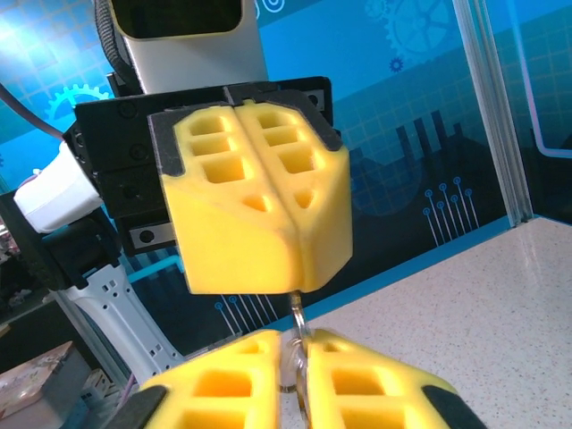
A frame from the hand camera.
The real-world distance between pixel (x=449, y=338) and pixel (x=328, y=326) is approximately 0.24 m.
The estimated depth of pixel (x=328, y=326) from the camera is 0.73 m.
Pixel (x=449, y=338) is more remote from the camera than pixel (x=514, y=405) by 0.14 m.
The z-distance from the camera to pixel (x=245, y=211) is 0.08 m.
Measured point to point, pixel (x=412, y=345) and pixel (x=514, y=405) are 0.17 m apart.
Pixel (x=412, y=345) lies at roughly 0.58 m from the camera.
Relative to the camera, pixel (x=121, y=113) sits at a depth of 0.12 m.
